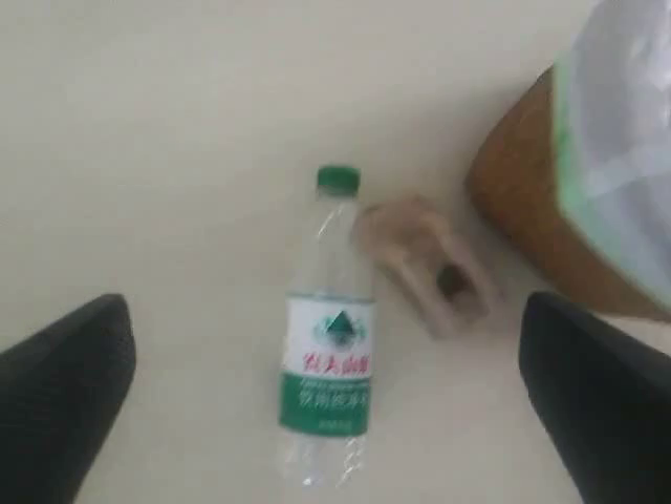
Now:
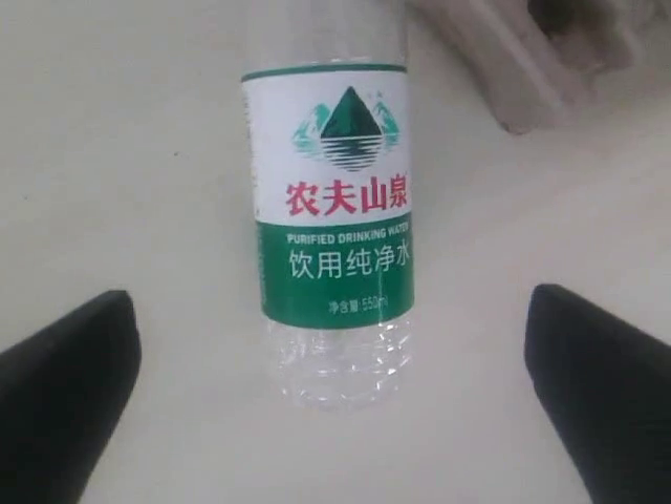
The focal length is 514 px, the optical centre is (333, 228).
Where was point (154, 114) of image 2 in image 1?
[234, 300]
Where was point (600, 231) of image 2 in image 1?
[485, 402]
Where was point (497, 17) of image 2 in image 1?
[420, 283]
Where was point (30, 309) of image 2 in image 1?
[137, 407]
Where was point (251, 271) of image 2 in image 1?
[272, 400]
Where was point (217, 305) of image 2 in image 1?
[248, 419]
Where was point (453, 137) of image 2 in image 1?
[401, 333]
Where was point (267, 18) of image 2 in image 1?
[305, 256]
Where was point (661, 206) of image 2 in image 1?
[522, 391]
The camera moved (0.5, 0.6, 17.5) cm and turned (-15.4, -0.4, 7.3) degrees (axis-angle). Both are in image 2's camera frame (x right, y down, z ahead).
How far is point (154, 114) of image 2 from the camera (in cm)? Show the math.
Same point in image 1: (234, 300)
Lens distortion: small
Without the rotation = (234, 300) rotated by (15.4, 0.4, -7.3) degrees = (239, 173)
Shift in x = 239 - 154 = 85 px
Pixels from centre = 239 - 333 = -94 px
Depth = (focal length * move right - pixels from centre * move ahead) / shift = (514 * 0.5 - (-94) * 17.5) / 85 = (257 - (-1645)) / 85 = 1902 / 85 = 22.4 cm
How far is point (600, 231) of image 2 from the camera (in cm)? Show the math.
Same point in image 1: (485, 402)
Lens distortion: small
Without the rotation = (485, 402) rotated by (15.4, 0.4, -7.3) degrees = (493, 239)
Shift in x = 493 - 600 = -107 px
Pixels from centre = 493 - 333 = 160 px
Depth = (focal length * move right - pixels from centre * move ahead) / shift = (514 * 0.5 - 160 * 17.5) / (-107) = (257 - 2800) / (-107) = -2543 / (-107) = 23.8 cm
